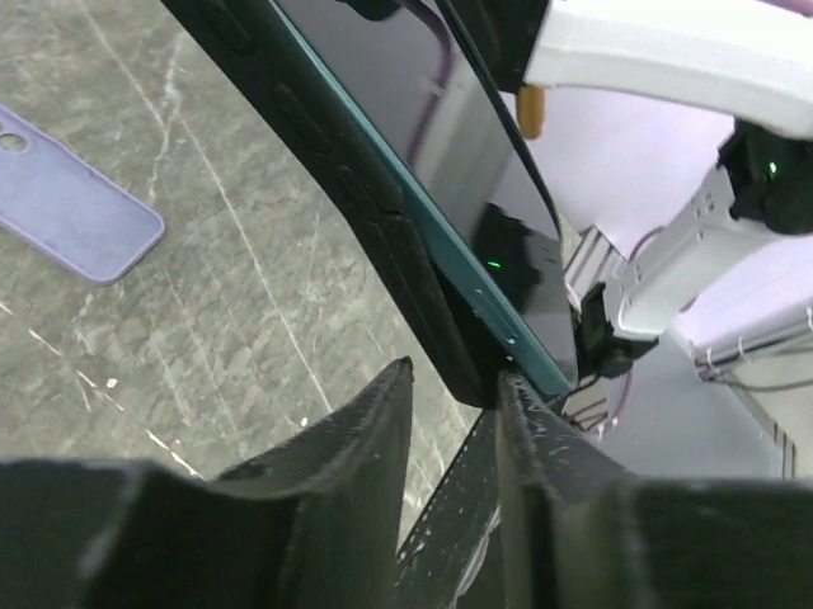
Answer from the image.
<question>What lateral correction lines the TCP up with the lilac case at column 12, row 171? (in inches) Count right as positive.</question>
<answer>-13.2</answer>
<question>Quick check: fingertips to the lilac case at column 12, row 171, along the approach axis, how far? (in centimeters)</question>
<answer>24.3</answer>
